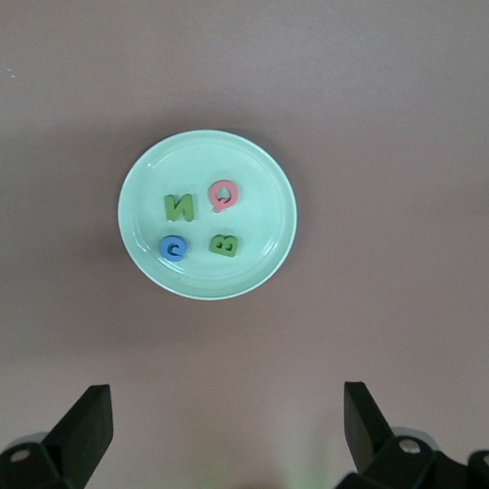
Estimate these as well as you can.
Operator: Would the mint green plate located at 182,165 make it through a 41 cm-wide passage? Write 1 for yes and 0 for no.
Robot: 1
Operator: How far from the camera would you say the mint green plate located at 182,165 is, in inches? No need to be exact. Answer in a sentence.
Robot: From the viewpoint of this photo, the mint green plate located at 182,165 is 17 in away.
